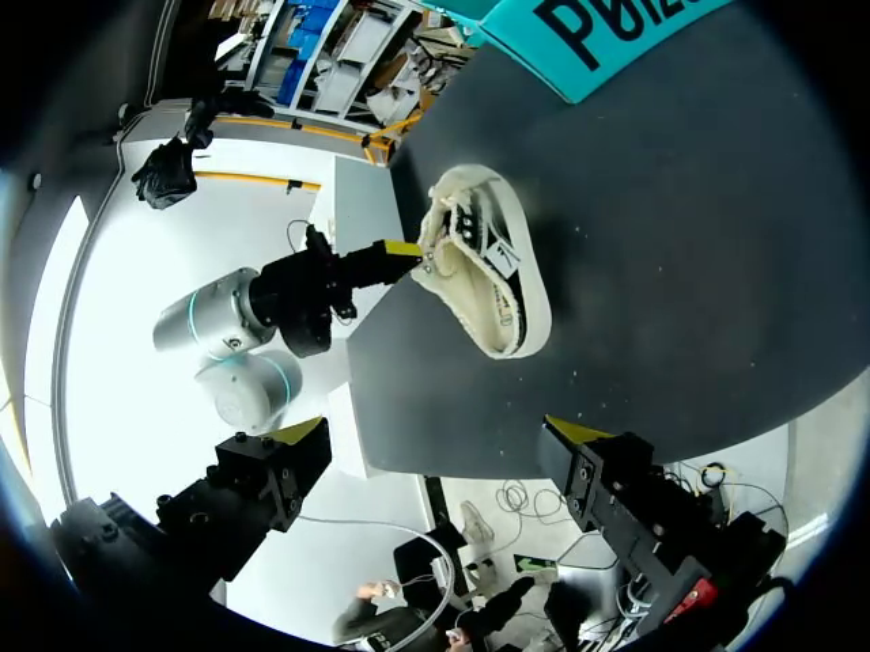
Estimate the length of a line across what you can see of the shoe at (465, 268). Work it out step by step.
Real size ≈ 13.1 cm
Edges: (416, 282), (533, 250)
Apparent size = √((533 - 416)² + (282 - 250)²) = 121 px
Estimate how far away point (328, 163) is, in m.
1.916
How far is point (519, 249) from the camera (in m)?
0.284
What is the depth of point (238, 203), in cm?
147.2
